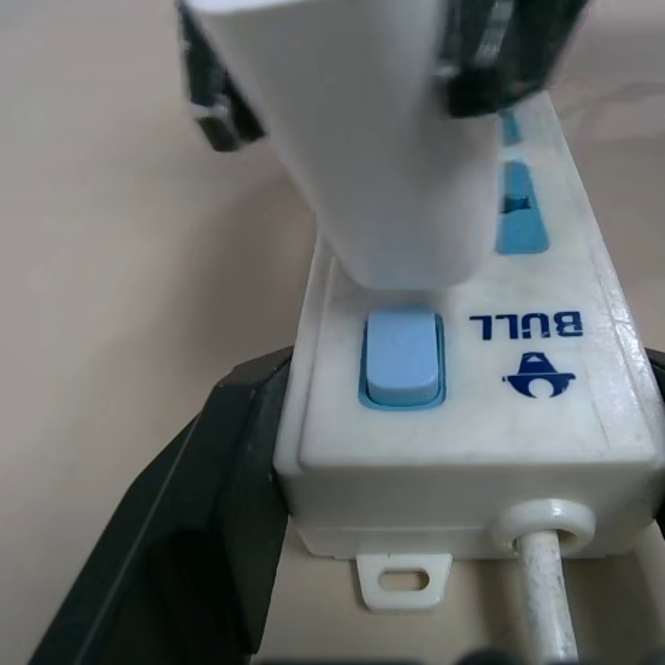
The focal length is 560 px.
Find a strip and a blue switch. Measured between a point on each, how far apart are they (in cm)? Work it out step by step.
Strip: pixel (549, 396), depth ≈ 8.3 cm
Blue switch: pixel (403, 356), depth ≈ 8.5 cm
Gap in the image plane ≈ 2.2 cm
Depth gap = 8.5 − 8.3 = 0.2 cm
Total distance = √(gap in the image plane² + depth gap²) = √(2.2² + 0.2²) = 2.2 cm
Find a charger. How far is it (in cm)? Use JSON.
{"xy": [366, 142], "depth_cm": 5.7}
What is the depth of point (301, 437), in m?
0.080
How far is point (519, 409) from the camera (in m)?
0.082
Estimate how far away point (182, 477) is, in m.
0.066
